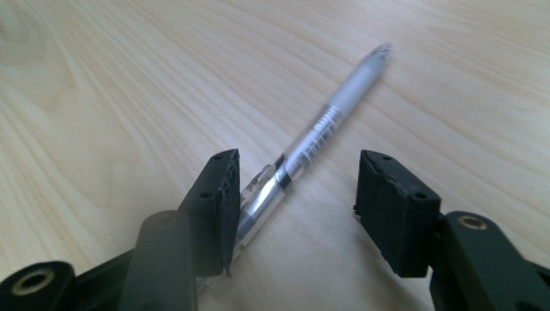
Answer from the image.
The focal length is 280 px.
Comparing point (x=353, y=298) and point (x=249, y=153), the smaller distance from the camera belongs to point (x=353, y=298).
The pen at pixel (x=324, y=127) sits 0.122 m from the camera.
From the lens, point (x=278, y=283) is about 0.101 m away.
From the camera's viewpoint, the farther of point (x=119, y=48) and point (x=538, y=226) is point (x=119, y=48).
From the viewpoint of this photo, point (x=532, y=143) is 0.116 m away.
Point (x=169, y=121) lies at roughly 0.145 m from the camera.
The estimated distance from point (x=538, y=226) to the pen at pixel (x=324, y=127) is 0.084 m.
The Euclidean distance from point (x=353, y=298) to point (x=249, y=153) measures 0.071 m.
